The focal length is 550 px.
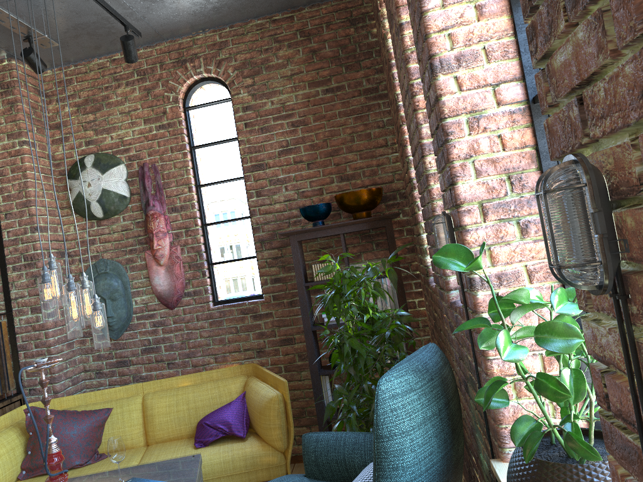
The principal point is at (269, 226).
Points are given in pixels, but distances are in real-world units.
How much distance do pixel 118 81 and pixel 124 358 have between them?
218 cm

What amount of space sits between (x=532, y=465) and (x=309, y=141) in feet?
10.5

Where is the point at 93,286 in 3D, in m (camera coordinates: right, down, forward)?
(-0.90, 0.31, 2.84)

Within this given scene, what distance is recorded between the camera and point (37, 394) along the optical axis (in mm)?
4061

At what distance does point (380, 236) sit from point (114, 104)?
91.3 inches

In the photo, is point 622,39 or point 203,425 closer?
point 622,39

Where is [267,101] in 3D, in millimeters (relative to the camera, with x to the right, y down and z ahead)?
(-16, -936, 4150)

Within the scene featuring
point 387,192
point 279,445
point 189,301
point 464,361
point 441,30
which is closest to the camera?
point 441,30

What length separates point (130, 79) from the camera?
4.38 meters

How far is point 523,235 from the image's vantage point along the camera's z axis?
1600mm

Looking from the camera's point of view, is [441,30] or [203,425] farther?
[203,425]

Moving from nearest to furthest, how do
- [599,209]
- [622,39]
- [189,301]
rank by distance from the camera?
[622,39] → [599,209] → [189,301]

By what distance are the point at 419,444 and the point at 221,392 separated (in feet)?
7.87

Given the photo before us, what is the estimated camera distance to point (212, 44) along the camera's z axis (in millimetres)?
4243

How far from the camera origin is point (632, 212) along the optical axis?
53 centimetres

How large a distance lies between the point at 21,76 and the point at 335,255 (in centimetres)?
275

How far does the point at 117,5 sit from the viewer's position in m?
3.66

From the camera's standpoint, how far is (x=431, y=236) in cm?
257

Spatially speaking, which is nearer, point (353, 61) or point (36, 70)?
point (36, 70)

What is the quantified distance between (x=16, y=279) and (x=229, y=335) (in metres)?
1.64

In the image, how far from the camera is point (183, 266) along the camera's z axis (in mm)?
4232

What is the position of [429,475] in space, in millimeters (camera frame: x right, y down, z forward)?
(507, 781, 1738)

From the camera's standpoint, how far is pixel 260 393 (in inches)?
140
